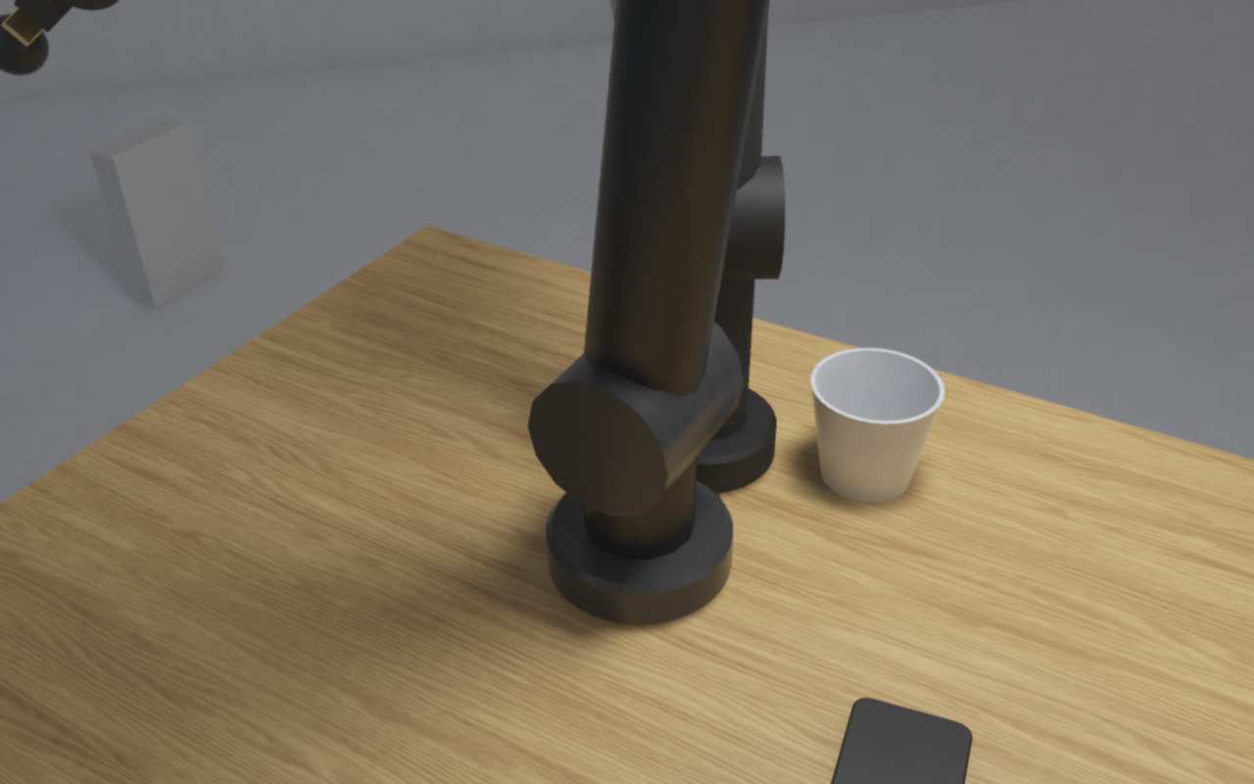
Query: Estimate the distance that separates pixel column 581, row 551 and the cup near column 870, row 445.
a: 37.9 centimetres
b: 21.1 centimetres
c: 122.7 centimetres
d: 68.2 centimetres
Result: b
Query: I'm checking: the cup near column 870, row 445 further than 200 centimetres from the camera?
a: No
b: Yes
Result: a
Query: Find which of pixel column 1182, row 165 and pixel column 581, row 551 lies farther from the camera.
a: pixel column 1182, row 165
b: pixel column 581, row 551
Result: a
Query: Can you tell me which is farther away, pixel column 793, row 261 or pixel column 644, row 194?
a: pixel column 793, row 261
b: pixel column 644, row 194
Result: a
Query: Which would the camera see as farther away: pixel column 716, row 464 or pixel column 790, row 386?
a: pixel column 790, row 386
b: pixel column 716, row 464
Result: a
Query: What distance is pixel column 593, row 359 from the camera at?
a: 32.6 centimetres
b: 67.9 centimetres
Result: b
